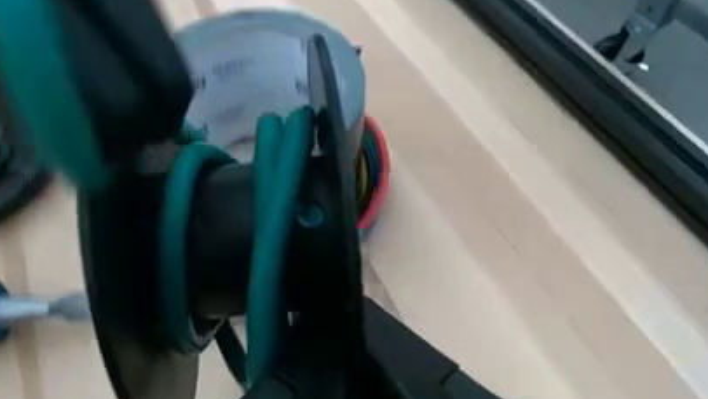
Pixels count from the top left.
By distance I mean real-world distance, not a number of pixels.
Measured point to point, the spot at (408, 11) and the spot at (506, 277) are 204 mm apart.
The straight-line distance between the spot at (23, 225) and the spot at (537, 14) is 325 mm.
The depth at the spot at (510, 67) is 356 mm.
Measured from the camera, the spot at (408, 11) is 392 mm away.
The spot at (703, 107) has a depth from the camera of 1384 mm.
